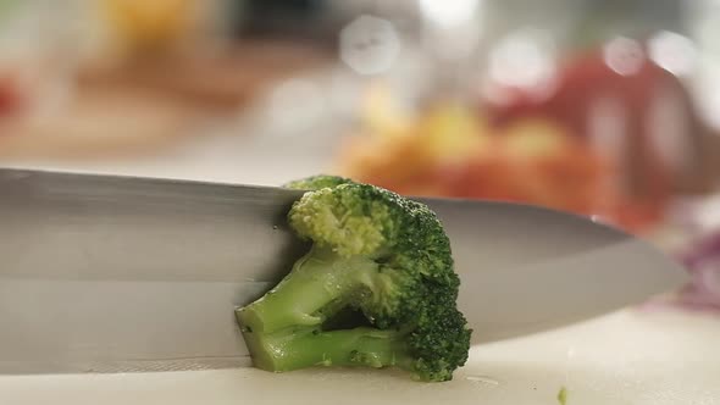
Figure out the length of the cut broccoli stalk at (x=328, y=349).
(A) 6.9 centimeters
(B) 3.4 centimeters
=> B
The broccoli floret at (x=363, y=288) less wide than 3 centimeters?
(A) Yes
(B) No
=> B
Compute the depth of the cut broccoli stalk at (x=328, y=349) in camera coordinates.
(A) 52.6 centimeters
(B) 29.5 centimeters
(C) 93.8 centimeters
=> B
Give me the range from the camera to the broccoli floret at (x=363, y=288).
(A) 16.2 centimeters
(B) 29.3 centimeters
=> B
